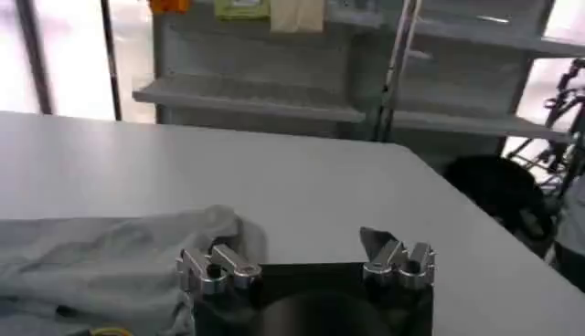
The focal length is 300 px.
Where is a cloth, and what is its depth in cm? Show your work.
Location: (297, 15)
Opposite edges: (271, 16), (324, 16)
Size in the image = 324 - 271 = 53 px
Physical size ~ 18.8 cm
Depth = focal length * physical size / size in the image = 300 * 18.8 / 53 = 106.4 cm
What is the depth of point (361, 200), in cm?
45.2
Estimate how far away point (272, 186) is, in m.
0.45
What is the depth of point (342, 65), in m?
1.50
